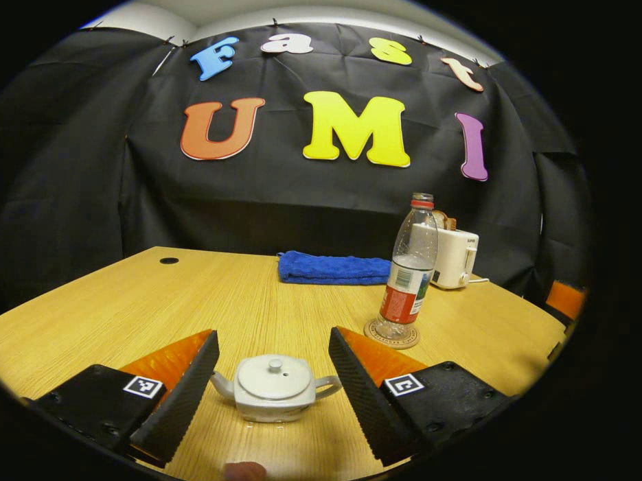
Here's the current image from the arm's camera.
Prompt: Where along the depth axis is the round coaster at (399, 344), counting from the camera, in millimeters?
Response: I'd say 261 millimeters.

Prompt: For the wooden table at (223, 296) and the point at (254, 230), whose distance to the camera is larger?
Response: The point at (254, 230) is more distant.

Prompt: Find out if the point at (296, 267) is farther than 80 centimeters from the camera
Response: no

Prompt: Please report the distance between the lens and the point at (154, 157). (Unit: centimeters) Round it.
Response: Estimated at 59 centimeters.

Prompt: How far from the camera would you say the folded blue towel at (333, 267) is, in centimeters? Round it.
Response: Looks like 53 centimeters.

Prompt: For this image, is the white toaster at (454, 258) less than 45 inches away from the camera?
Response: yes

